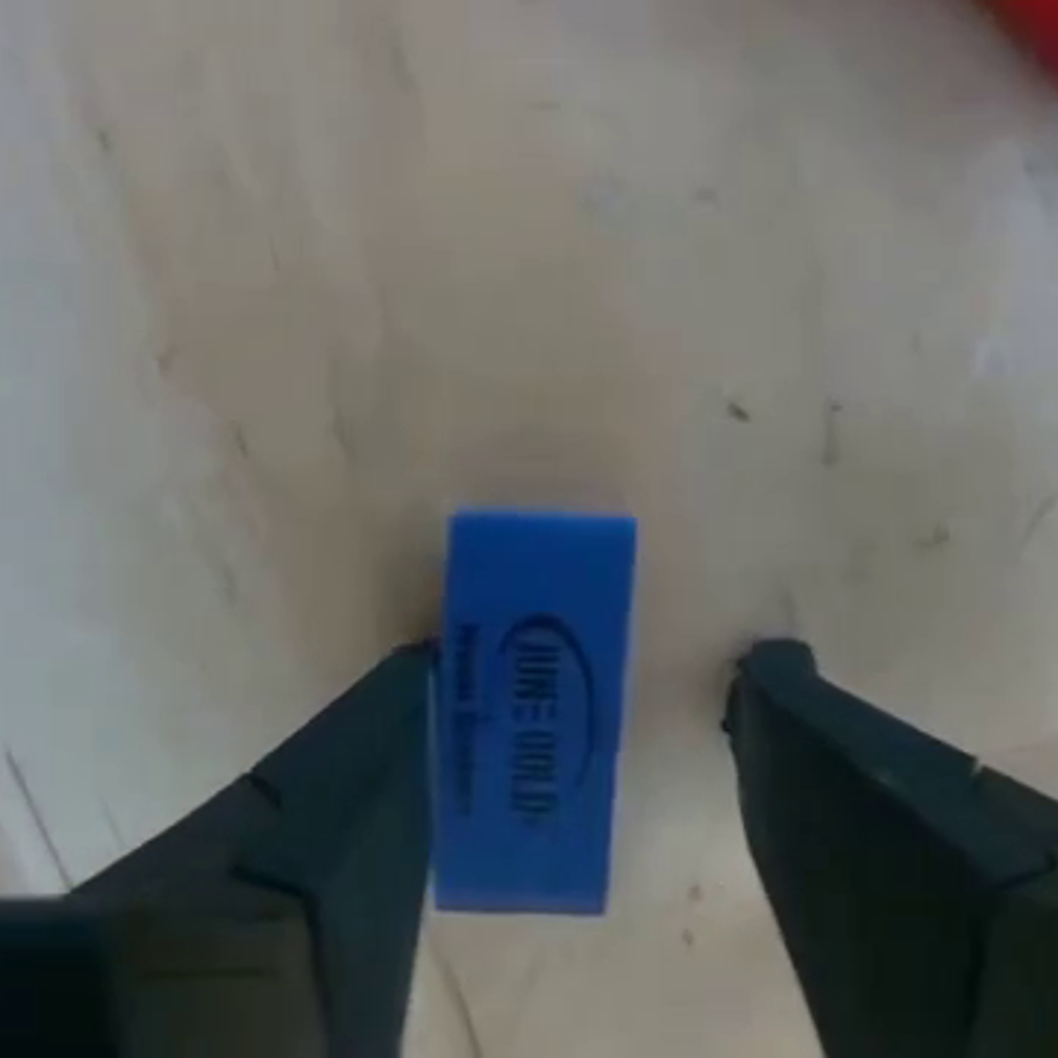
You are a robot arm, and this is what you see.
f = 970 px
How wide does the hand have to open to take the small blue rectangular eraser? 1.7 cm wide.
Range to the small blue rectangular eraser? About 9.2 cm from the camera.
